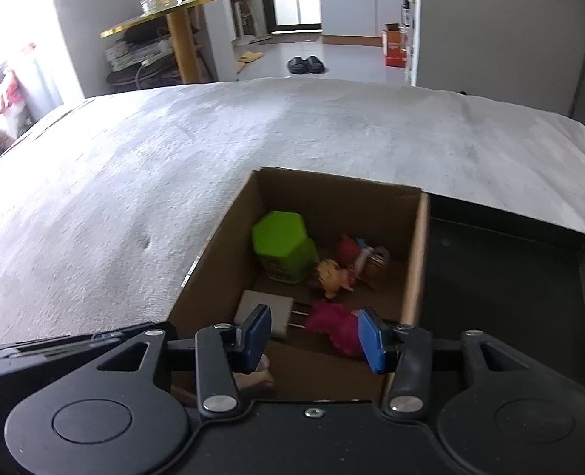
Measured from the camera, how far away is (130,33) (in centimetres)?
130.3

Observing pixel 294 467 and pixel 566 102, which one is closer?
pixel 294 467

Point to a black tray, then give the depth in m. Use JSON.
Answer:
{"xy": [514, 279], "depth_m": 0.272}

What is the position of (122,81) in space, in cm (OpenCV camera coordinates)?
(-85.5, -76.2, 126.4)

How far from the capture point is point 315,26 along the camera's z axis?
268.5 cm

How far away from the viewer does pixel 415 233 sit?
0.801 feet

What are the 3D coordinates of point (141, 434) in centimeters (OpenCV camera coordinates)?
(-2.8, 3.5, 4.4)

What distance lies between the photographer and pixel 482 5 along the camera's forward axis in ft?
3.111

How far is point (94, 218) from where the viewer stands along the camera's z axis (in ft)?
1.425

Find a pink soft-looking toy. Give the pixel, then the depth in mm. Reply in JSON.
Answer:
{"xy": [340, 331], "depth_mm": 235}

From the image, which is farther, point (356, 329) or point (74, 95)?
point (74, 95)

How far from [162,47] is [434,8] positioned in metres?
1.329

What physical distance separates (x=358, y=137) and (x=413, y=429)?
19.56 inches

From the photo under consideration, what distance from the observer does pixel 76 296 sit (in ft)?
1.106

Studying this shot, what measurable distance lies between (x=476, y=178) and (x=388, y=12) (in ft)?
7.998

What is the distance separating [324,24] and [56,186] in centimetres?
260.1

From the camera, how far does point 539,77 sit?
1.072 meters

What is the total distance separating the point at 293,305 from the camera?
0.276m

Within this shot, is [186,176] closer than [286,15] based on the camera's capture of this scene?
Yes

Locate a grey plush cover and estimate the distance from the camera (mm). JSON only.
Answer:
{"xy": [177, 178], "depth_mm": 464}
